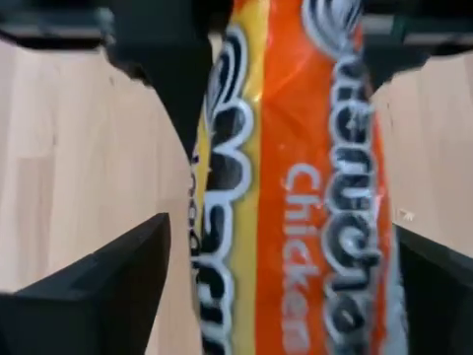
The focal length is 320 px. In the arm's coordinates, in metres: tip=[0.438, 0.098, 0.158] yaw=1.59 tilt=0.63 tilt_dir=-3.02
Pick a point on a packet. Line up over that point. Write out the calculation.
Packet: at (304, 93)
Spot straight below the gripper: (258, 232)
Error right in the image ≈ 0.008 m
Error up in the image ≈ 0.020 m
Image right, in the arm's axes = (cos(yaw), sin(yaw)) = (cos(1.59), sin(1.59)) = (-0.019, 1.000)
Image up, in the arm's axes = (-sin(yaw), cos(yaw)) = (-1.000, -0.019)
Move = error right × image right + error up × image up = 0.008 × (-0.019, 1.000) + 0.020 × (-1.000, -0.019) = (-0.020, 0.008) m
New position = tip + move = (0.438, 0.098) + (-0.020, 0.008) = (0.418, 0.106) m
Distance to move = √((-0.020)² + 0.008²) = 0.022 m
Lined up before moving (within 0.02 m)? 0.022 ≥ 0.02, so no
